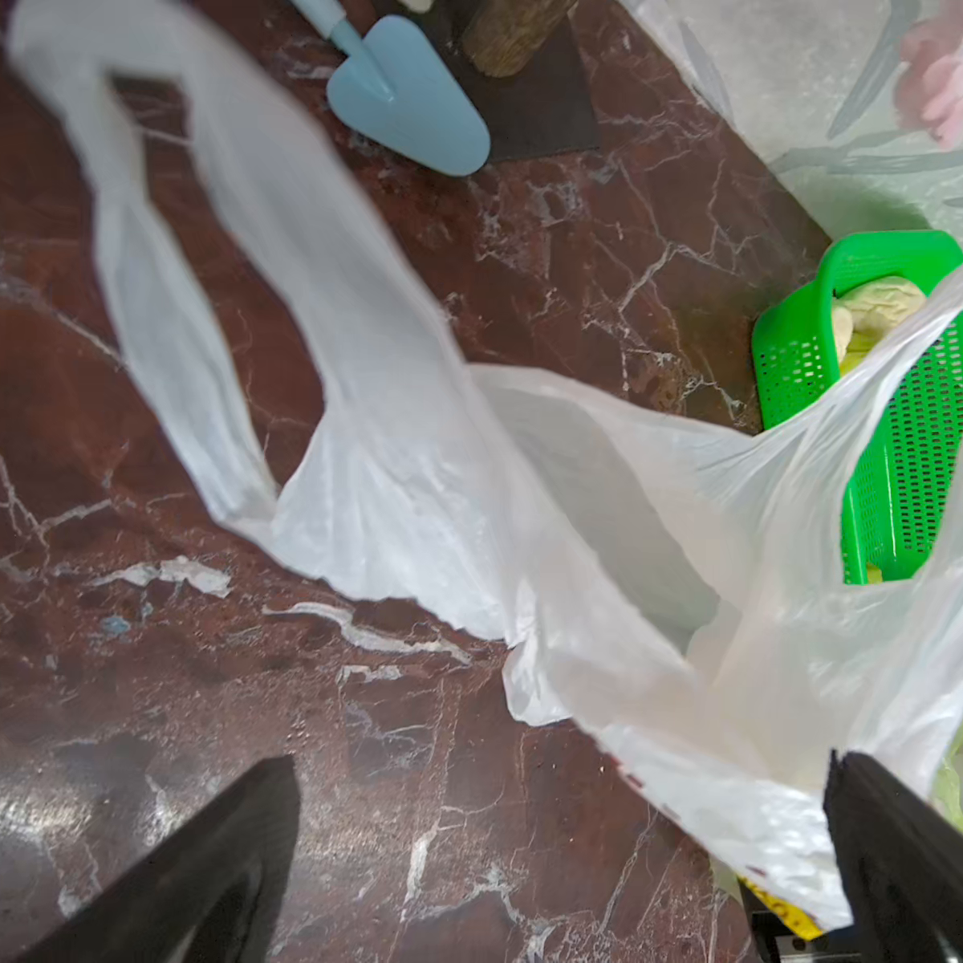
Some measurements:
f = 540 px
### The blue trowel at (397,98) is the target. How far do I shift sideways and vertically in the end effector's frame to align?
Shift 4 inches to the left and 5 inches up.

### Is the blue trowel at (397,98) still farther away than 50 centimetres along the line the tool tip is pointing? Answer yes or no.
No

